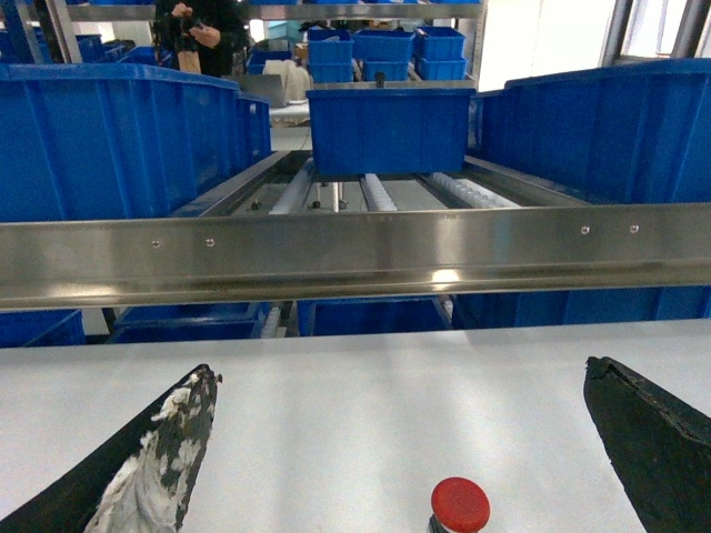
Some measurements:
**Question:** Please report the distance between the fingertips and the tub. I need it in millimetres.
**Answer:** Looks like 450 mm.

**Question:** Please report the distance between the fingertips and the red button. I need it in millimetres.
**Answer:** Looks like 231 mm.

